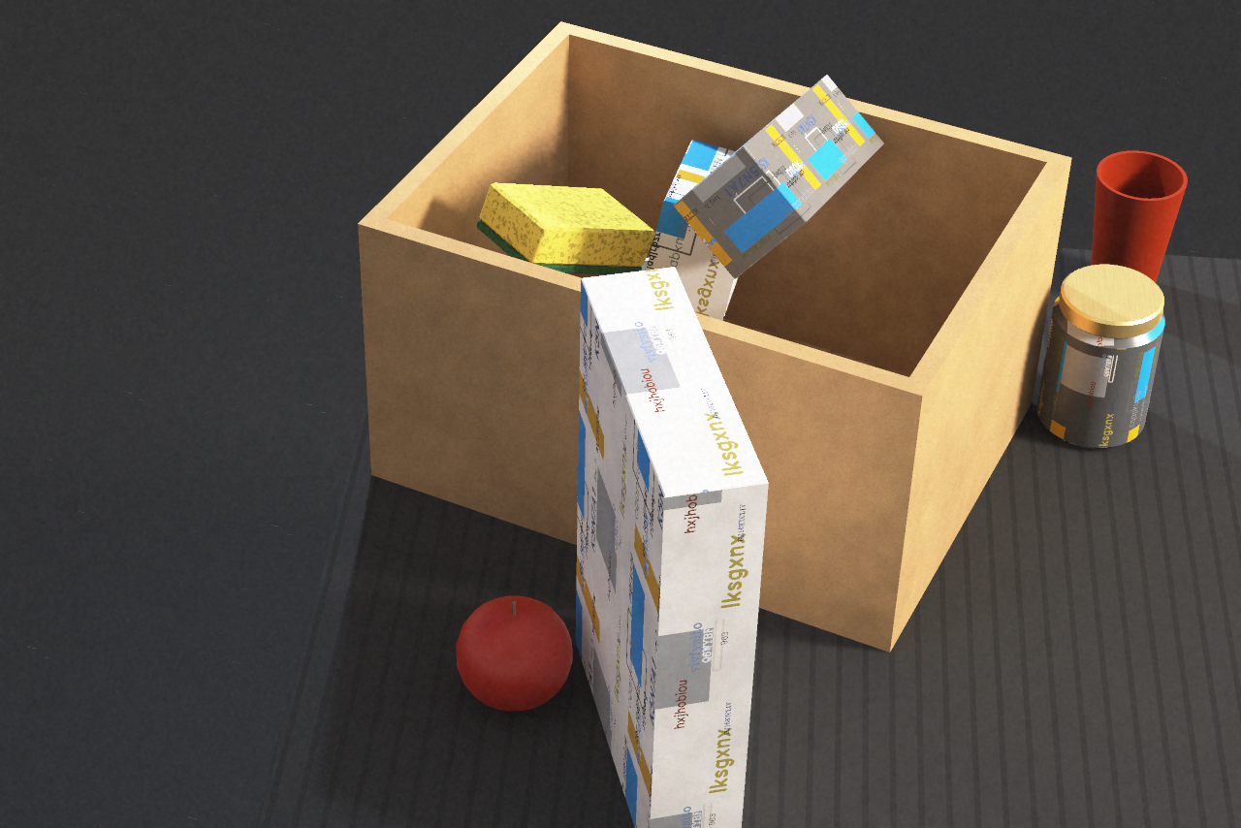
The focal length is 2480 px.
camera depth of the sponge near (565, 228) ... 1.67 m
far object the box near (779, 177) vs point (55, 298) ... point (55, 298)
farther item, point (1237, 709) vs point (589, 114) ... point (589, 114)
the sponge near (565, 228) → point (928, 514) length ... 0.31 m
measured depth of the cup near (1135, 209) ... 1.90 m
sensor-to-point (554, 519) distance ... 1.73 m
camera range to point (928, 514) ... 1.64 m
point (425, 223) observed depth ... 1.71 m
